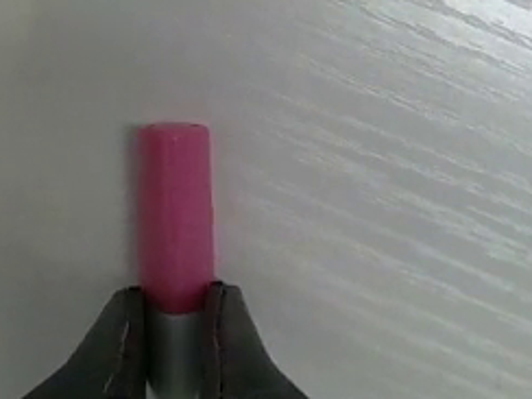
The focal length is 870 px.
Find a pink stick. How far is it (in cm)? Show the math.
Location: (175, 249)
Opposite edges: (176, 125), (176, 312)
Apparent size = 312 - 125 = 187 px
True size ≈ 3.1 cm
Depth = focal length · true size / apparent size = 870 · 3.1 / 187 = 14.4 cm
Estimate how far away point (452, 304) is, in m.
0.151
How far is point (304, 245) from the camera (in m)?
0.149
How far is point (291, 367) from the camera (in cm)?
15.2
